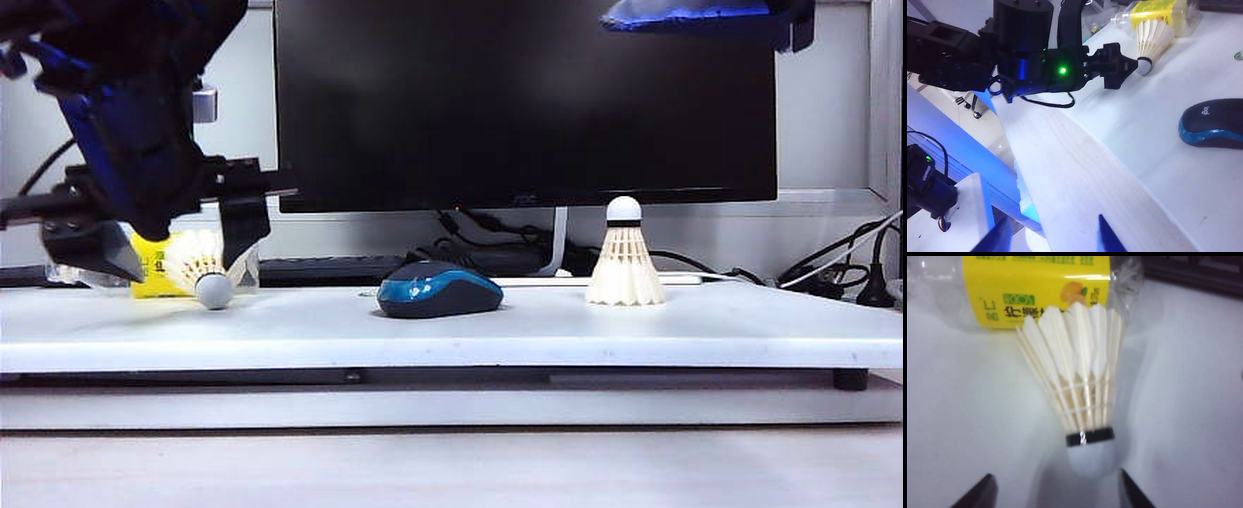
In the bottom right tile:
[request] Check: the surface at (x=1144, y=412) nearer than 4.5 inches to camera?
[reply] No
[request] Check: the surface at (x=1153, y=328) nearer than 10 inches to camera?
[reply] Yes
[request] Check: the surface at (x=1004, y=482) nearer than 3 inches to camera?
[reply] No
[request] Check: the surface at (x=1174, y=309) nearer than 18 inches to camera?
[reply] Yes
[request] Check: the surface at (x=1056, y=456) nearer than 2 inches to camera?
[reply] No
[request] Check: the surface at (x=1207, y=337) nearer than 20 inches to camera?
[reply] Yes
